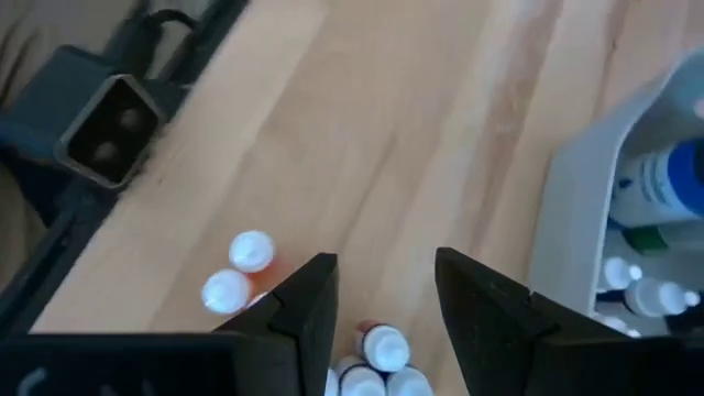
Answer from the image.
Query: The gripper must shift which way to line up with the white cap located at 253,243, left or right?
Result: Should be left.
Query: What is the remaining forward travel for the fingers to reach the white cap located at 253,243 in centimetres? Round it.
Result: Estimated 3 centimetres.
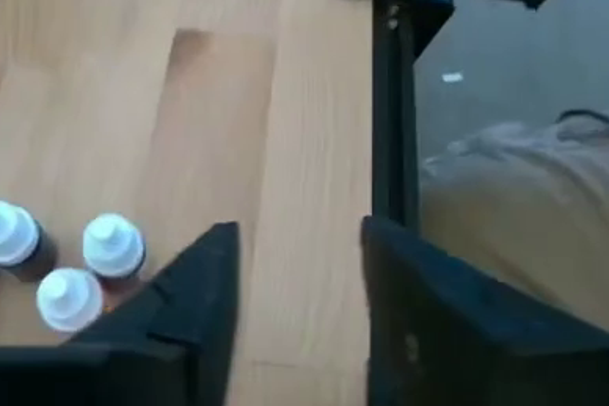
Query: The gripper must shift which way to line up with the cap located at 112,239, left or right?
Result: Should be left.
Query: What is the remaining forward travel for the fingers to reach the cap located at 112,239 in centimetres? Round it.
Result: Estimated 3 centimetres.
